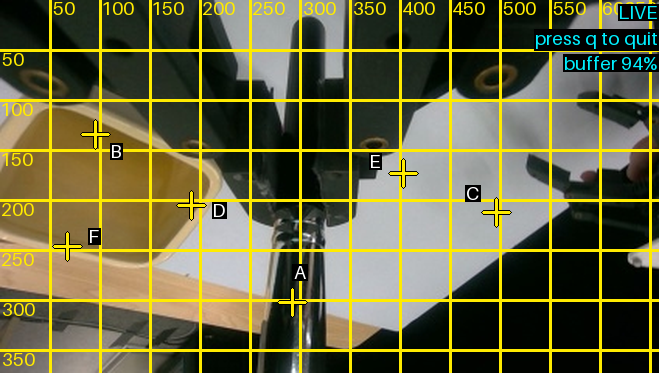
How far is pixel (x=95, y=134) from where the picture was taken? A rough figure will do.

22 cm

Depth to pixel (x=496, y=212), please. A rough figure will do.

46 cm

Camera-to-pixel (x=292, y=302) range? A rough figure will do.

8 cm

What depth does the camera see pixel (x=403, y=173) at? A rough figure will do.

36 cm

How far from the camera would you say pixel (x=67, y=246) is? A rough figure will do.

16 cm

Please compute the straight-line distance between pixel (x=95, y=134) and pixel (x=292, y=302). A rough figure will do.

21 cm

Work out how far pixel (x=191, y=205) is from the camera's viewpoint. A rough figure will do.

18 cm

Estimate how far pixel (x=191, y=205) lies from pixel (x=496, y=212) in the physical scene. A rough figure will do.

41 cm

